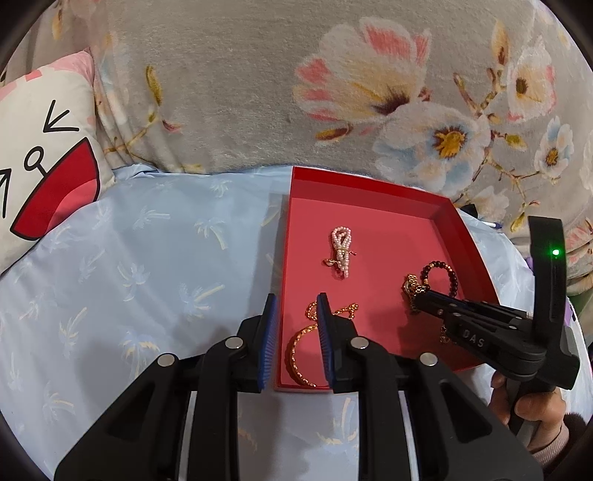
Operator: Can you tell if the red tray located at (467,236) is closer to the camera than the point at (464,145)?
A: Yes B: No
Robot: A: Yes
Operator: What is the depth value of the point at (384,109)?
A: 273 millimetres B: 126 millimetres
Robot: A: 273 millimetres
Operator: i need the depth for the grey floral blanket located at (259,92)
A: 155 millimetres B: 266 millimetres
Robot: B: 266 millimetres
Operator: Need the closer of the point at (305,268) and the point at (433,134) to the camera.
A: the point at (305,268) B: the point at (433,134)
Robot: A: the point at (305,268)
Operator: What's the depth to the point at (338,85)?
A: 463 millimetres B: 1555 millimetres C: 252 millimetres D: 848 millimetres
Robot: C: 252 millimetres
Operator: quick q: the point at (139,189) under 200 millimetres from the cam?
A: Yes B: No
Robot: B: No
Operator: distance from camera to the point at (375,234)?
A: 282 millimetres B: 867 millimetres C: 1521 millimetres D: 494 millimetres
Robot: A: 282 millimetres
